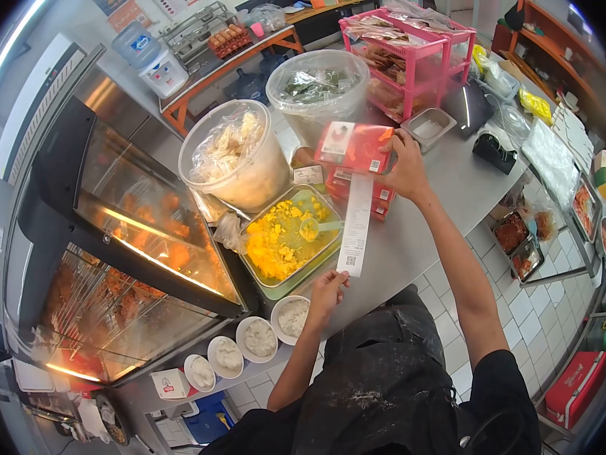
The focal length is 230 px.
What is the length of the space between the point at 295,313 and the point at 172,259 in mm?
353

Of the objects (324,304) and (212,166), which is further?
(212,166)

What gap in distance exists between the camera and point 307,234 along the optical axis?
65.3 centimetres

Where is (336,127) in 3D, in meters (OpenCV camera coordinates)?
(0.078, -0.236, 0.509)

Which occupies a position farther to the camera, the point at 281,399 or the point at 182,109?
the point at 182,109

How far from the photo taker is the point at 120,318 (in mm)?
537

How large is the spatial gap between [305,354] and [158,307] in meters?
0.489

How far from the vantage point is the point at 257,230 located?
0.687 m

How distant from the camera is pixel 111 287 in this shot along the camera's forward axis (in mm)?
433

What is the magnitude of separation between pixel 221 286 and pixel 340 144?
1.481ft

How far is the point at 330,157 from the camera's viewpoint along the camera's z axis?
1.687 feet

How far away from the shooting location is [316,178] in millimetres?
700

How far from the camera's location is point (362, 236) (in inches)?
20.72

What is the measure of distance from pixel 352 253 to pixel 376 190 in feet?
0.544

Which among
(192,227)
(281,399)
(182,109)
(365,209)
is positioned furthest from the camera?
(182,109)

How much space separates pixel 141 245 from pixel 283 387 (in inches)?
17.67

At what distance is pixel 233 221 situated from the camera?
0.639 m

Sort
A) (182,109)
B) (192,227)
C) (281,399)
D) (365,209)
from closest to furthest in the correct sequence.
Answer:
(281,399) → (365,209) → (192,227) → (182,109)

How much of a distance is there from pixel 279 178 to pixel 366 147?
293 mm

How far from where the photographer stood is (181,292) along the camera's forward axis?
393 mm

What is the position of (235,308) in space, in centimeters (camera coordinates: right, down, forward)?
(-16.2, 19.5, 52.4)

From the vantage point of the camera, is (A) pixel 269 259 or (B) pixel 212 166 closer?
(B) pixel 212 166

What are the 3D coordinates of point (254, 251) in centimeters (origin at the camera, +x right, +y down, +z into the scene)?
(-13.6, 6.8, 65.3)
